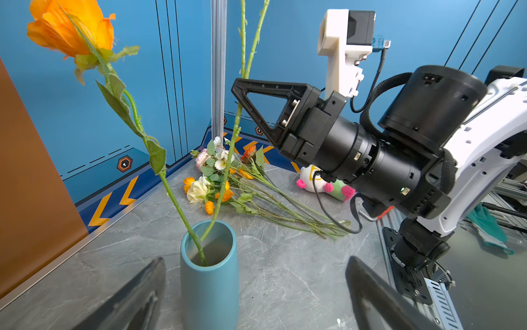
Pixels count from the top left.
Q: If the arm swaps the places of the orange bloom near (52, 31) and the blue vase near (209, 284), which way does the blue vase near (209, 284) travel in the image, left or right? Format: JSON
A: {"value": "left"}
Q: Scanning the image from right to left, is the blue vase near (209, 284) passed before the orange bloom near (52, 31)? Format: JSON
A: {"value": "yes"}
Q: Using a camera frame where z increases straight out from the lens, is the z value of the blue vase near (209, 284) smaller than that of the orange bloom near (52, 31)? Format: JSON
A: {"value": "no"}
